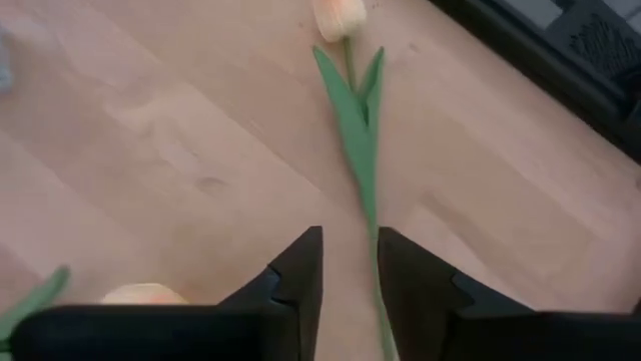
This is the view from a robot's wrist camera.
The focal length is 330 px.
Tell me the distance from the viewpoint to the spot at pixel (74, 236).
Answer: Maybe 185 mm.
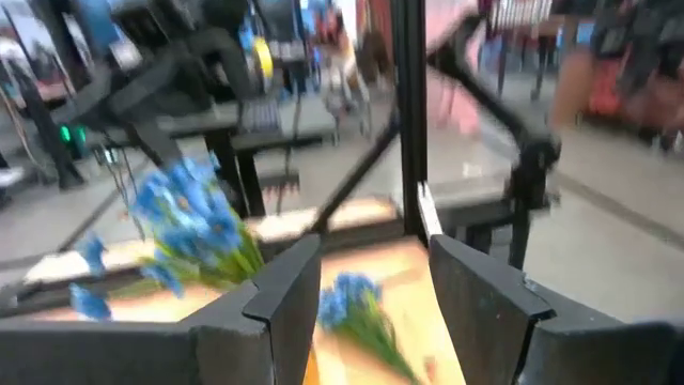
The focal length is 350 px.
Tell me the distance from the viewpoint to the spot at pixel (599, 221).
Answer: Maybe 2049 mm.
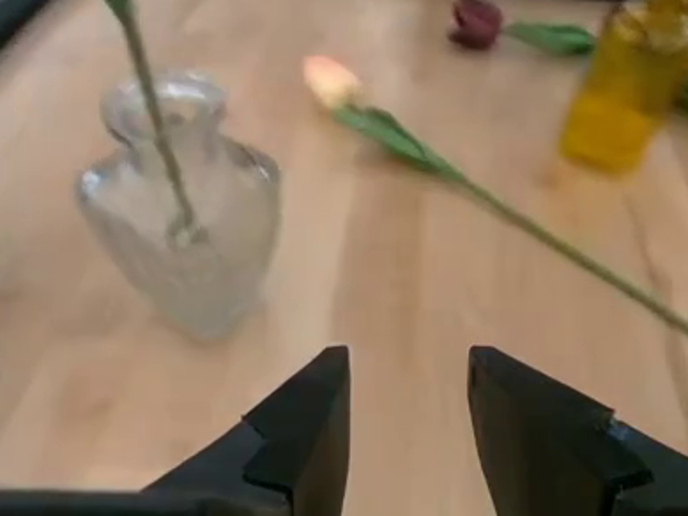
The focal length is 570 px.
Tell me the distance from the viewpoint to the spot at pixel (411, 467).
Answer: Maybe 261 mm.
